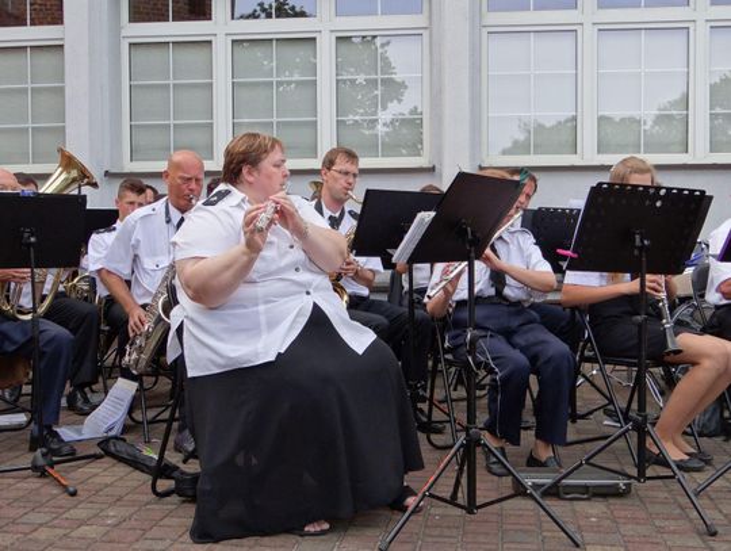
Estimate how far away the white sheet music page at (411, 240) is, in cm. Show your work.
Opposite edges: (428, 211), (397, 264)
Actual span ≈ 28.3 cm
Apparent span = √((428 − 397)² + (264 − 211)²) = 61 px
Focal length ≈ 940 px
Depth = focal length × actual span / apparent span = 940 × 28.3 / 61 = 436.1 cm
